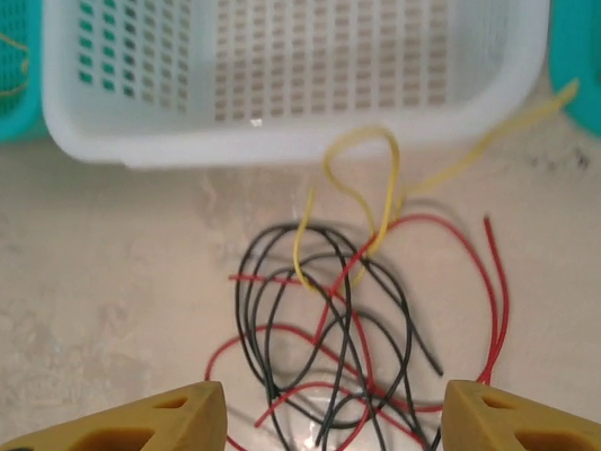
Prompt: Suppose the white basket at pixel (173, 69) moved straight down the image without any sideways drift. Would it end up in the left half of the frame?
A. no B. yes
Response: B. yes

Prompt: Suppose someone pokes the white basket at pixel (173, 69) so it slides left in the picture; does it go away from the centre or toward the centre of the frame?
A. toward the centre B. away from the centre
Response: B. away from the centre

